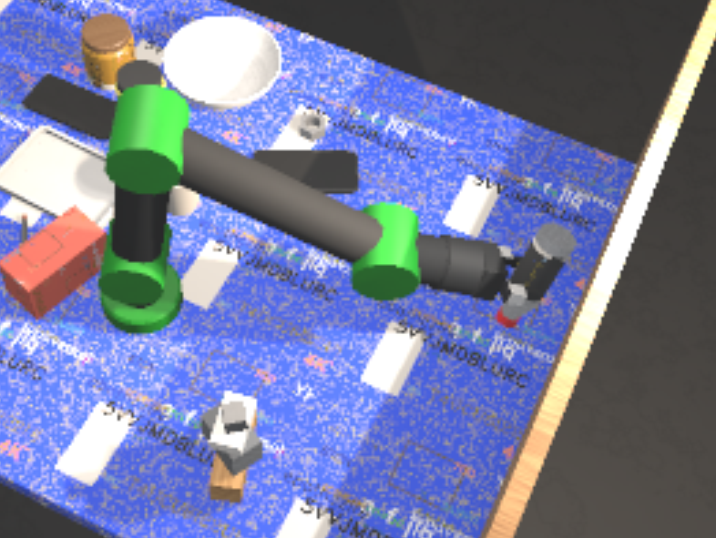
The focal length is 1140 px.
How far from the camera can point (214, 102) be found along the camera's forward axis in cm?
168.2

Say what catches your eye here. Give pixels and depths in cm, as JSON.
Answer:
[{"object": "phone", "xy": [72, 107], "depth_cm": 172.0}, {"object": "bowl", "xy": [222, 61], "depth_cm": 179.6}, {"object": "bottle", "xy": [539, 269], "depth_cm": 143.9}, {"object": "jar", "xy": [105, 47], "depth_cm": 167.1}]

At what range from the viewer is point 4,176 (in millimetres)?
1649

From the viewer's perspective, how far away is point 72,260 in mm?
1503

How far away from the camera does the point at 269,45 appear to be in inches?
69.71

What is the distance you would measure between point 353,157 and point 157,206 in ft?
1.497

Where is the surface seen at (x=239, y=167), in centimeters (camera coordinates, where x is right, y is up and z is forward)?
(-13.4, 11.4, 128.0)

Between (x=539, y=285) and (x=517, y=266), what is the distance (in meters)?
0.038

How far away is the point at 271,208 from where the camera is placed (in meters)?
1.305

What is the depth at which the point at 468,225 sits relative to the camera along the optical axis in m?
1.666

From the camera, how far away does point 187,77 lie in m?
1.764

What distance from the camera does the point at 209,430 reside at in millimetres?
1368

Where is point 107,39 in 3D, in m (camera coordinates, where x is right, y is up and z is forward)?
(-0.373, 0.342, 1.679)

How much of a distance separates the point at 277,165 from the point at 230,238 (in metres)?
0.144

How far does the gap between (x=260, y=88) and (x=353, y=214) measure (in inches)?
18.69

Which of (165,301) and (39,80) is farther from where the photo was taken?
(39,80)
